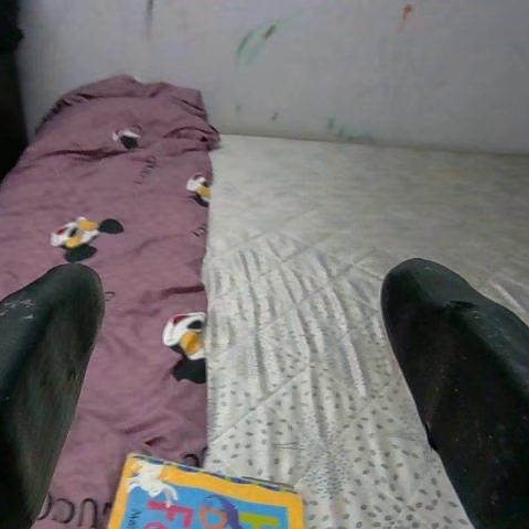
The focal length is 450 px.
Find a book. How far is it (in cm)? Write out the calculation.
Location: (207, 501)
Opposite edges: (117, 492), (295, 492)
Apparent size = 295 - 117 = 178 px
Real size ≈ 17.4 cm
Distance from the camera = focal length × real size / apparent size = 450 × 17.4 / 178 = 44.0 cm
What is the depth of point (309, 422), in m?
0.532
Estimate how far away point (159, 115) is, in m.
1.188
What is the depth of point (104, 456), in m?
0.427
